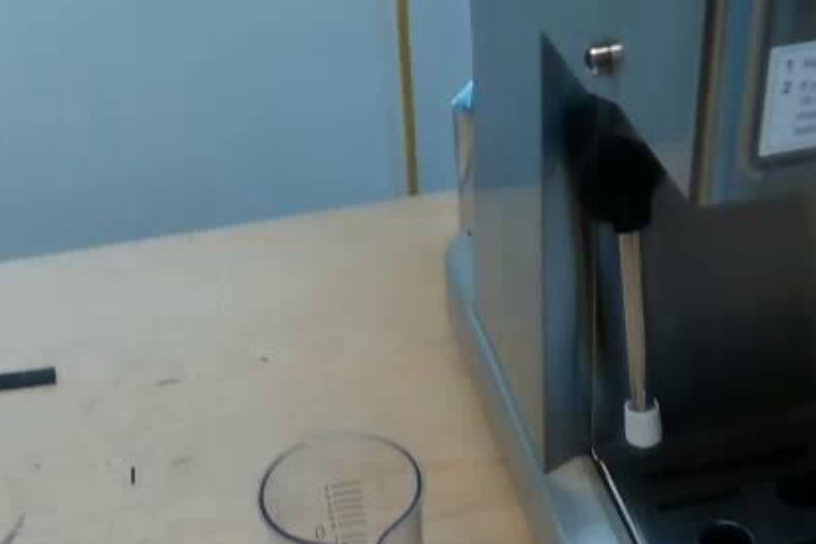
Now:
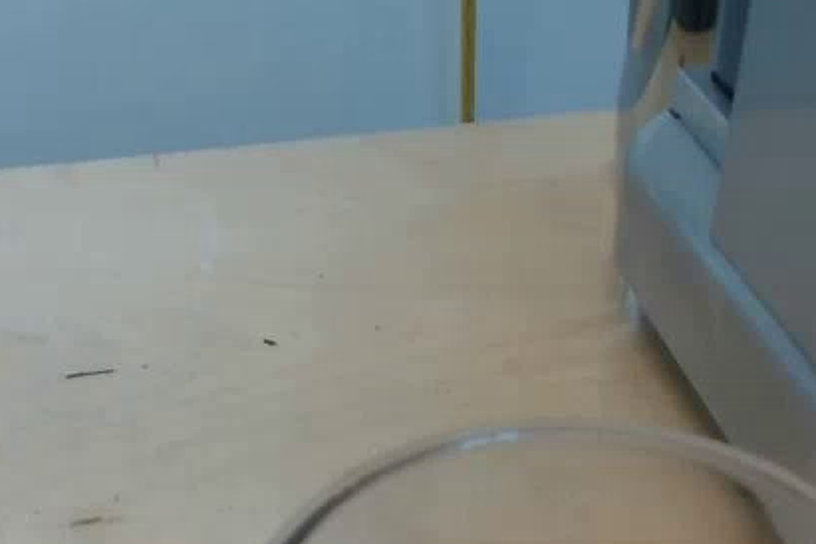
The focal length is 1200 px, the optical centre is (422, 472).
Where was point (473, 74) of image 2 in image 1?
[408, 102]
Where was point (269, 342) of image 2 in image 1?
[263, 359]
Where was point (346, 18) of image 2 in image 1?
[309, 67]
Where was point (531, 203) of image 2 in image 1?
[412, 262]
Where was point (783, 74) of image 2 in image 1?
[484, 252]
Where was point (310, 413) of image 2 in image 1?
[286, 400]
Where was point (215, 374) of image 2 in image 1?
[236, 379]
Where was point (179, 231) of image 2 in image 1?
[208, 288]
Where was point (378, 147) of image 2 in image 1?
[323, 224]
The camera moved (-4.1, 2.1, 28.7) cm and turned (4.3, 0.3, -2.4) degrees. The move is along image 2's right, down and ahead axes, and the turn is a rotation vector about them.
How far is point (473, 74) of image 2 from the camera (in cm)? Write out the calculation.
Match in image 1: (408, 102)
Lens distortion: small
Corrected for the turn = (408, 102) rotated by (-4.3, -0.3, 2.4) degrees = (415, 198)
Parallax in y = 198 - 74 = 124 px
Pixels from centre = 198 - 472 = -274 px
Depth = (focal length * move down - pixels from centre * move ahead) / parallax = (1200 * 2.1 - (-274) * 28.7) / 124 = (2520 - (-7863.8)) / 124 = 10383.8 / 124 = 83.7 cm
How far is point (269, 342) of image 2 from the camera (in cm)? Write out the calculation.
Match in image 1: (263, 359)
Lens distortion: small
Corrected for the turn = (263, 359) rotated by (-4.3, -0.3, 2.4) degrees = (260, 443)
Parallax in y = 443 - 342 = 101 px
Pixels from centre = 443 - 472 = -29 px
Depth = (focal length * move down - pixels from centre * move ahead) / parallax = (1200 * 2.1 - (-29) * 28.7) / 101 = (2520 - (-832.3)) / 101 = 3352.3 / 101 = 33.2 cm
